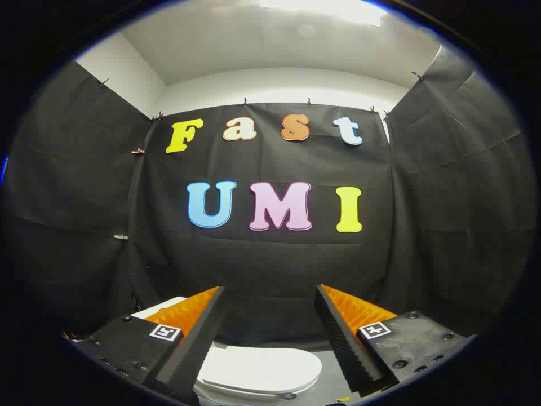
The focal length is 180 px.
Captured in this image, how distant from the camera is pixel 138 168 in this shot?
4.030ft

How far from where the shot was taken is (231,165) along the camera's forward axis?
1.19 metres

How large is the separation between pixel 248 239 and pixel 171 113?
1.69 m

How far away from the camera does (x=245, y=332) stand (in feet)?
2.76

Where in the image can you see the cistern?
(158, 309)

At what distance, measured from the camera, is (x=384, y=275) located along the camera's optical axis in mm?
888

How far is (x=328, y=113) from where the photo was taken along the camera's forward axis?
1314mm

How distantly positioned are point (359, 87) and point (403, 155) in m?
1.17

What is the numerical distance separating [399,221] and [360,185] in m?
0.36

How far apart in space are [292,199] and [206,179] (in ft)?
1.89

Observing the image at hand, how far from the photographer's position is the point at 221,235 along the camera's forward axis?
101.1 cm

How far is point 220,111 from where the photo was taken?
1.41 metres

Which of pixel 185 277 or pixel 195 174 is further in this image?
pixel 195 174

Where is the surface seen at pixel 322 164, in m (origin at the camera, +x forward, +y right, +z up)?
(1.147, 0.333, 0.290)

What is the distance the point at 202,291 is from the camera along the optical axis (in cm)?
92.2

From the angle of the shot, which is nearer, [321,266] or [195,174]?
[321,266]

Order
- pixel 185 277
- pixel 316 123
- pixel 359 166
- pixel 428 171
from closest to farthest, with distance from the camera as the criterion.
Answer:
pixel 428 171 → pixel 185 277 → pixel 359 166 → pixel 316 123

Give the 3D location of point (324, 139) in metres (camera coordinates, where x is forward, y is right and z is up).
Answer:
(1.218, 0.387, 0.525)
